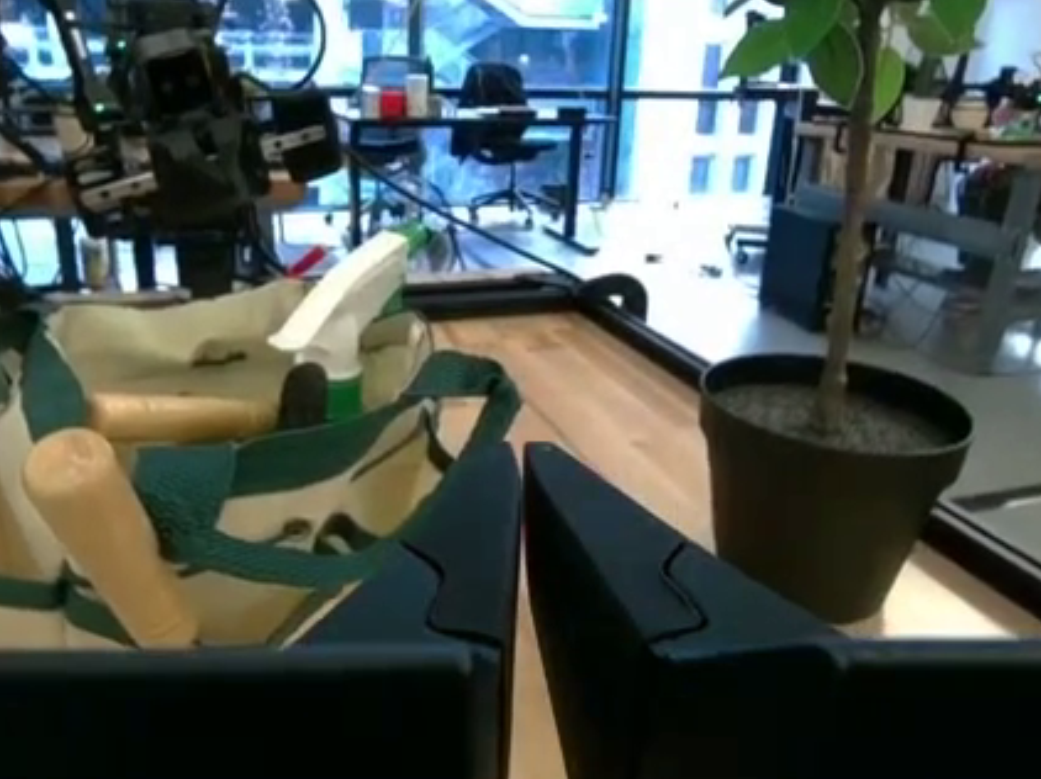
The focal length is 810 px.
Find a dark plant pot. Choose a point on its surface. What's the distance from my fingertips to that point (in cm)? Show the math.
Where the fingertips would meet: at (535, 485), depth ≈ 10.9 cm
Dark plant pot: at (820, 509), depth ≈ 34.2 cm
Forward = object depth - fingertip depth = 34.2 - 10.9 = 23.3 cm
Right of the fingertips ≈ 14.4 cm
Down from the fingertips ≈ 5.0 cm
Total distance = √(forward² + right² + down²) = √(23.3² + 14.4² + 5.0²) = 27.8 cm
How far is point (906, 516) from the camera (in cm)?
34.1
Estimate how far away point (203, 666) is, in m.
0.034
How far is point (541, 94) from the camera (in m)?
4.701
